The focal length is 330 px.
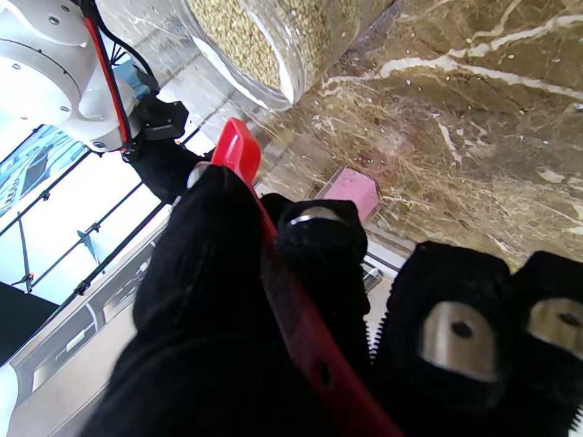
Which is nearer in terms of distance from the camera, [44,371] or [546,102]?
[546,102]

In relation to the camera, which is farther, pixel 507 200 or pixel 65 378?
pixel 65 378

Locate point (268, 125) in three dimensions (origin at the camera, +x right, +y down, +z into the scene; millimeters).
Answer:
(-30, -130, 472)

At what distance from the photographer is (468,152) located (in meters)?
0.241

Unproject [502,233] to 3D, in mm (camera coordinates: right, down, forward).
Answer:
(197, 14, 294)

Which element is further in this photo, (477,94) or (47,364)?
(47,364)

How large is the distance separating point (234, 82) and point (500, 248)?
292 mm

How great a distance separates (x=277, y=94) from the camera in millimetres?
195

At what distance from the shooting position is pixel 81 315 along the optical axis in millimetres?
962

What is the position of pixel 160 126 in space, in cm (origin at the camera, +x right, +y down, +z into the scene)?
(-14.2, -10.1, 37.7)

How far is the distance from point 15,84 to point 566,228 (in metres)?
0.455

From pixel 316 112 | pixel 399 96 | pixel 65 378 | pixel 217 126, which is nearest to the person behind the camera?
pixel 399 96

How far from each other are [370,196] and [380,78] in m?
0.177

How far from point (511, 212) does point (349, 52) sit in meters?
0.184

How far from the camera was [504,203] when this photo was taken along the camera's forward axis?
0.257 meters

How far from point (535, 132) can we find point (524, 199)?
7.0cm

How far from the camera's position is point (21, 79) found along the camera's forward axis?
0.288 metres

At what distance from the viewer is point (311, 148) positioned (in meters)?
0.433

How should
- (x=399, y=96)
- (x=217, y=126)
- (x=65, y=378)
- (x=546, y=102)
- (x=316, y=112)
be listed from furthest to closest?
(x=65, y=378) > (x=217, y=126) > (x=316, y=112) > (x=399, y=96) > (x=546, y=102)

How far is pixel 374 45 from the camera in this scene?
22.3 cm

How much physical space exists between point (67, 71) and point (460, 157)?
1.102ft

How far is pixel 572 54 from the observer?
0.463 ft

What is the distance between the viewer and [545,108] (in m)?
0.171
